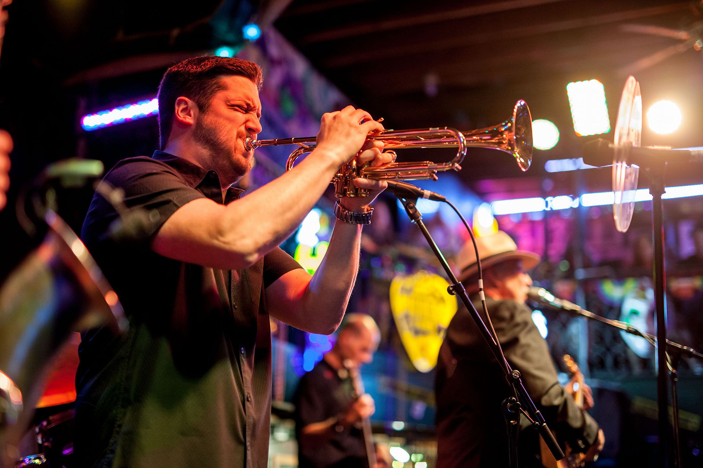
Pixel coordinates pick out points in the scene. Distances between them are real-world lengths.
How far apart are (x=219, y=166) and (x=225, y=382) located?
2.93 ft

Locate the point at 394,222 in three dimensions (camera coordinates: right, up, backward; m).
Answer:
(0.85, 0.22, -11.41)

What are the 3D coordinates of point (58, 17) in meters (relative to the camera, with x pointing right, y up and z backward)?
(-2.31, 1.71, -4.53)

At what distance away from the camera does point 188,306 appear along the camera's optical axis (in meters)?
2.00

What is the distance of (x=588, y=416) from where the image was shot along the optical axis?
3.42m

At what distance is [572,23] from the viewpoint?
7.36 m

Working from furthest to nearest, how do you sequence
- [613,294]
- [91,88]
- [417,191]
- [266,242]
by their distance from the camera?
[613,294]
[91,88]
[417,191]
[266,242]

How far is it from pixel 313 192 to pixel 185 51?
11.4 ft

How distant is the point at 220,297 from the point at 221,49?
3.56 metres

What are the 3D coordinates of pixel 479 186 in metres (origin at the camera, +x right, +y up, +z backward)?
(3.29, 1.23, -14.81)

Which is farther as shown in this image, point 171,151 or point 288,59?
point 288,59

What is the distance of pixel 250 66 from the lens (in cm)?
260

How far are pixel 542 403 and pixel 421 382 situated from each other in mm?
6379

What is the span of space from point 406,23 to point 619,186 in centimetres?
540

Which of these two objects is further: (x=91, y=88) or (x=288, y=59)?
(x=288, y=59)

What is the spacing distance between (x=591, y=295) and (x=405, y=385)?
3.77 meters

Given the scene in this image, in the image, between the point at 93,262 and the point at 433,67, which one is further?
the point at 433,67

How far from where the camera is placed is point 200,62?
2498 millimetres

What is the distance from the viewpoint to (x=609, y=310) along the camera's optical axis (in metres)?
9.45

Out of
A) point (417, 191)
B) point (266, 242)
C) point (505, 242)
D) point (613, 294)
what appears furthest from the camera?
point (613, 294)

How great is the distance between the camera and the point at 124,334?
190cm

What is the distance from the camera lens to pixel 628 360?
9.23 metres

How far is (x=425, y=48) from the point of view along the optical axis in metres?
7.98
